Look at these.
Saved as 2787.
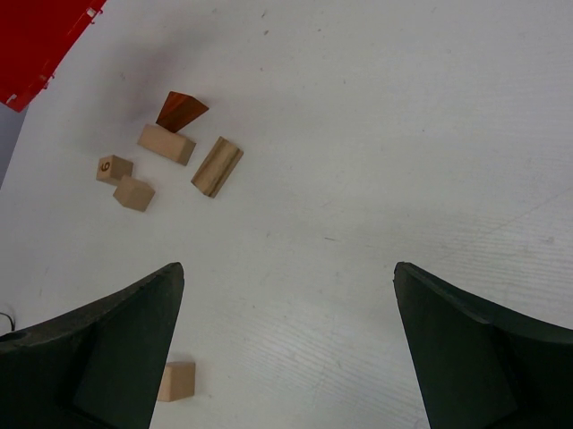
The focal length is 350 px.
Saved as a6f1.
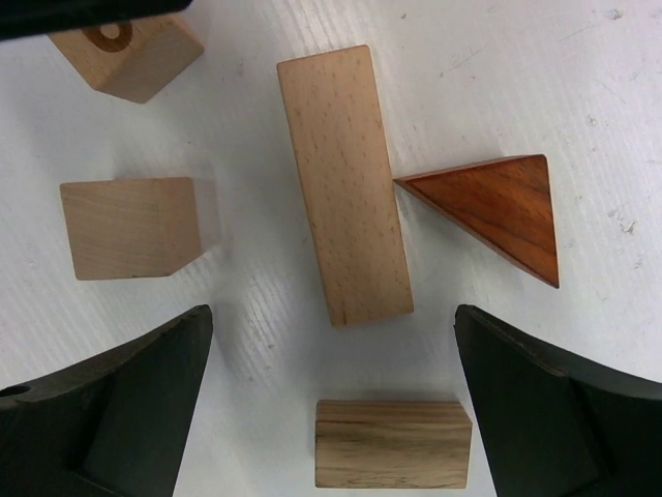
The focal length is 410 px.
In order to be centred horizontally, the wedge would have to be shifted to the left.
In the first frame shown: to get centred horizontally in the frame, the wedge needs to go right.
